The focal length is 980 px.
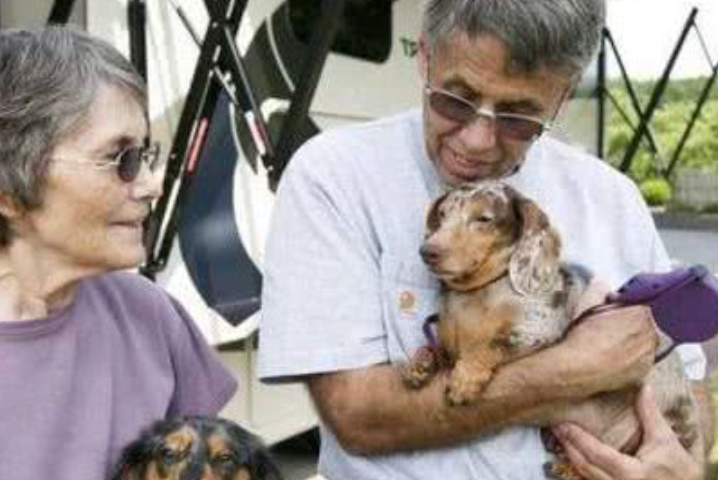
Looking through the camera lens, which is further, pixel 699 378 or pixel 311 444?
pixel 311 444

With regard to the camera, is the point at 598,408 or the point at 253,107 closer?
the point at 598,408

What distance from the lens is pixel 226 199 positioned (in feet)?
15.0

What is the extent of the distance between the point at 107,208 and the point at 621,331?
88cm

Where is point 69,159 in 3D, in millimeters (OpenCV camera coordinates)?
(-474, -131, 1591)

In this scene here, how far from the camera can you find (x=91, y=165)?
5.27 ft

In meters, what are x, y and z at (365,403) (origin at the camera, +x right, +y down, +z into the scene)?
(0.01, 0.26, 1.58)

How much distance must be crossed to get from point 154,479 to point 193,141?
7.67 ft

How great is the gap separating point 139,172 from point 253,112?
227 centimetres

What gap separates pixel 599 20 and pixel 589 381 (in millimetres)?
599

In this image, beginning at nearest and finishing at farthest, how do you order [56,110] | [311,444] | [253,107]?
[56,110]
[253,107]
[311,444]

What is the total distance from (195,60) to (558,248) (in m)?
2.90

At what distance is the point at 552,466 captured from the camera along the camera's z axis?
1.66 m

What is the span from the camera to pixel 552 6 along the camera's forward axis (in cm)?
157

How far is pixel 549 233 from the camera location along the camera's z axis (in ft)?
5.59

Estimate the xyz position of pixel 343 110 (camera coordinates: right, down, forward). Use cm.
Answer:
(-9, -75, 569)

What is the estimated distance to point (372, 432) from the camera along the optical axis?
158 centimetres

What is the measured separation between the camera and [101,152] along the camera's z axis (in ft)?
5.30

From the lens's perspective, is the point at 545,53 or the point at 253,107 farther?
the point at 253,107

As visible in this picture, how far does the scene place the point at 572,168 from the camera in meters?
1.83

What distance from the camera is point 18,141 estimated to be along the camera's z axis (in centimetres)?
157

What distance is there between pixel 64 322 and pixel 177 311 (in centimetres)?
30

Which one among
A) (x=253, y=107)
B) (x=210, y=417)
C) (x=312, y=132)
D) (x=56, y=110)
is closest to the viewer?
(x=56, y=110)
